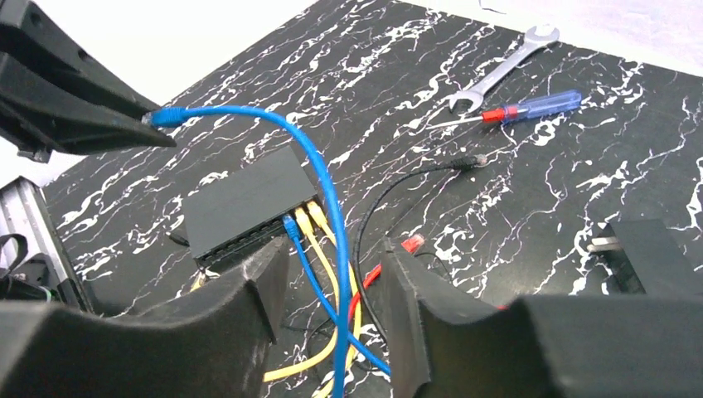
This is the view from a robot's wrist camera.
**If the gripper's shell got scuffed by the black-corded plug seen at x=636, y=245, which side, right or left in the camera's view, would the scuff least likely be on?**
left

**To keep clear of the black-corded plug, should the operator jog the gripper to the right or left, as seen in the camera image?**
left

